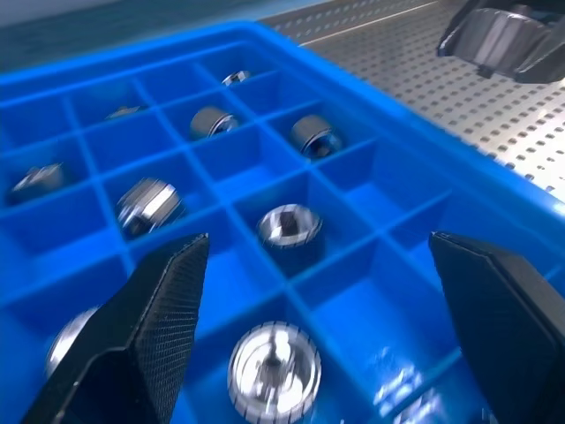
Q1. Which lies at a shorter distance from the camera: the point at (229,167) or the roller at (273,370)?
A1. roller at (273,370)

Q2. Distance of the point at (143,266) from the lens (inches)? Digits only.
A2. 2.9

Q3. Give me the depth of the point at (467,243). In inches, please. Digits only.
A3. 3.4

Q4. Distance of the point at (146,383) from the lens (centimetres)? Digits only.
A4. 6.1

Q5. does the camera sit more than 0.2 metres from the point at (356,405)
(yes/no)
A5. no

